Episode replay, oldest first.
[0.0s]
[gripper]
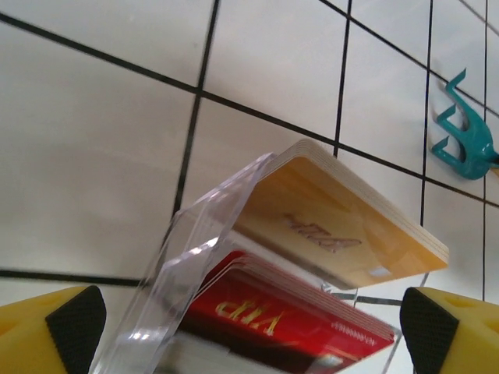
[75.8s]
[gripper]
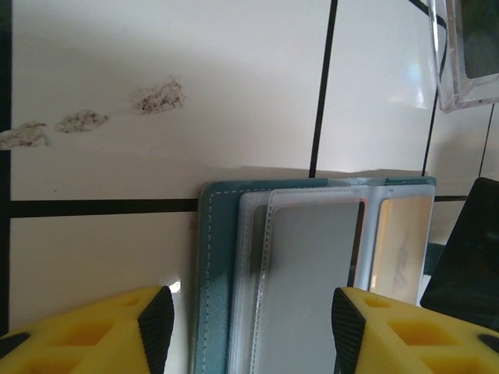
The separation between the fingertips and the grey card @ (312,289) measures 0.037 meters.
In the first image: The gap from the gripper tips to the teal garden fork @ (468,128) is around 0.292 meters.
